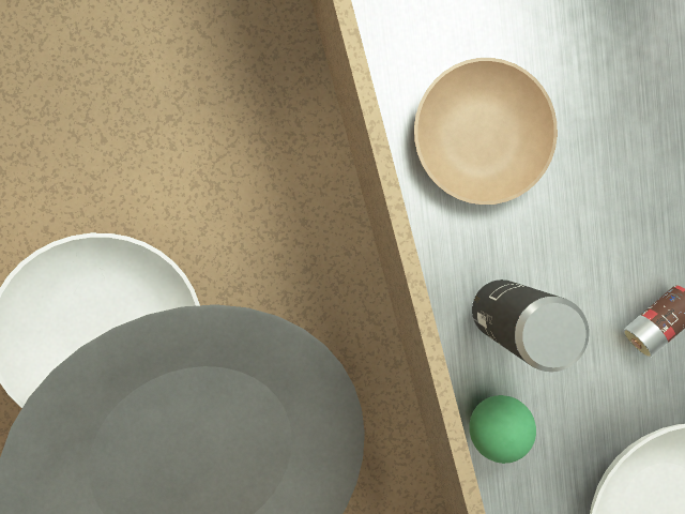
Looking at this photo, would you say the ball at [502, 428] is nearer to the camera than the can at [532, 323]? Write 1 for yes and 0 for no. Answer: 0
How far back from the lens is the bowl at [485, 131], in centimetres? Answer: Roughly 55.5 cm.
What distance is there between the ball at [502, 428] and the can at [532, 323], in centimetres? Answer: Roughly 12.8 cm.
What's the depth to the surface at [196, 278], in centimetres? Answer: Roughly 55.4 cm.
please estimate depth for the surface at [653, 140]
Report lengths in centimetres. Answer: It's about 56.5 cm away.
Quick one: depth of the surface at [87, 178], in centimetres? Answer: It's about 54.6 cm away.
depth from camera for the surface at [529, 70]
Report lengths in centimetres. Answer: It's roughly 55.7 cm from the lens.
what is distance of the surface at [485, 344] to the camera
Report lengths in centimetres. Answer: Estimated at 57.0 cm.
